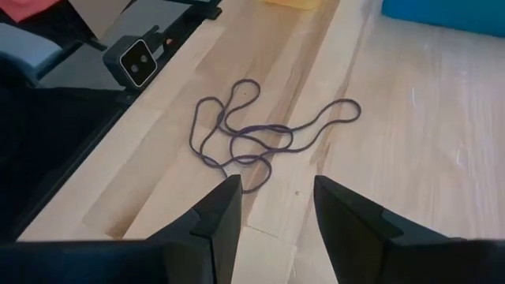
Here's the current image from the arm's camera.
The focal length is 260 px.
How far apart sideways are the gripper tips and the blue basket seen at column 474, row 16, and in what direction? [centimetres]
Probably 25.4 centimetres to the right.
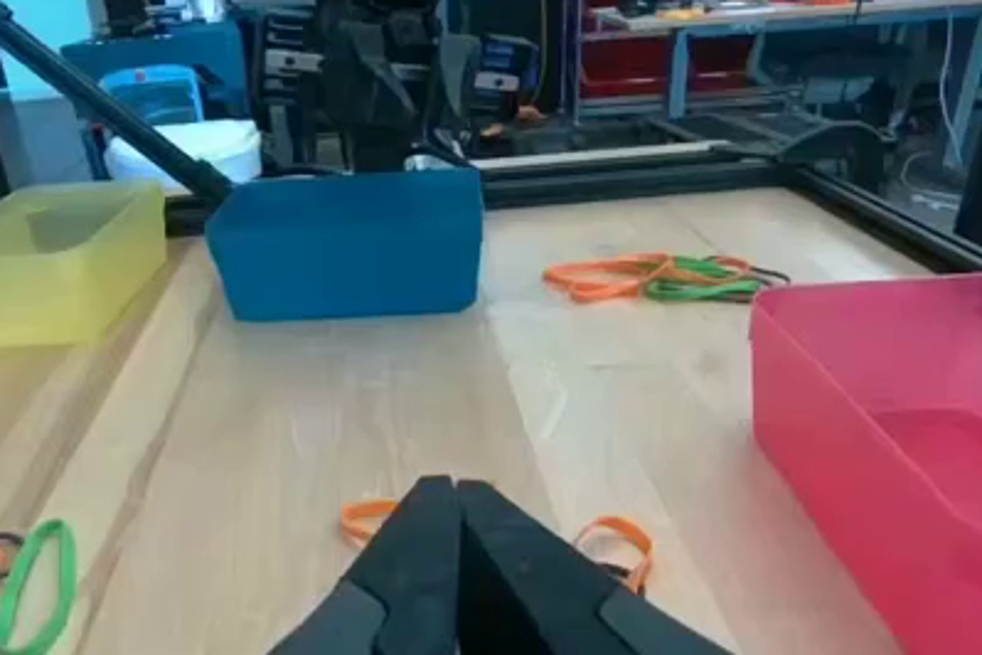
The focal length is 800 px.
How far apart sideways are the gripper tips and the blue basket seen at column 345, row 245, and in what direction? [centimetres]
Probably 3.6 centimetres to the left.
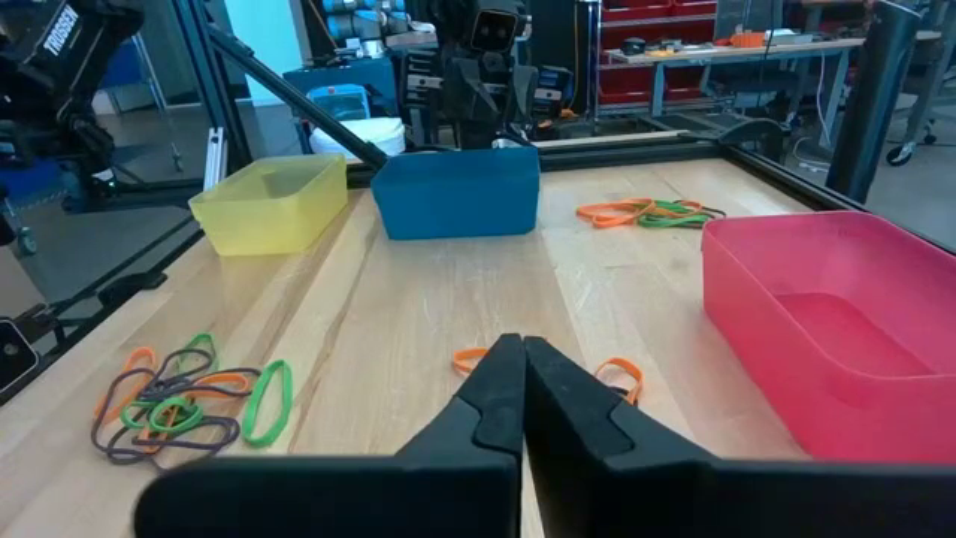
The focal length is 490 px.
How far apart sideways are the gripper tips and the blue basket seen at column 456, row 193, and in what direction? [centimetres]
Probably 3.6 centimetres to the left.
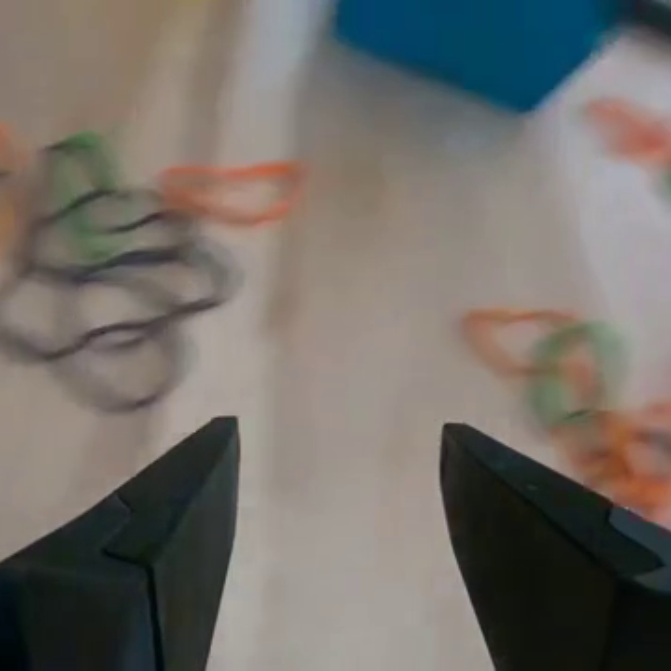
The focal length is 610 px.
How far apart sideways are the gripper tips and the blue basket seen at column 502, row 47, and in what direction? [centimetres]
Probably 13.4 centimetres to the right.
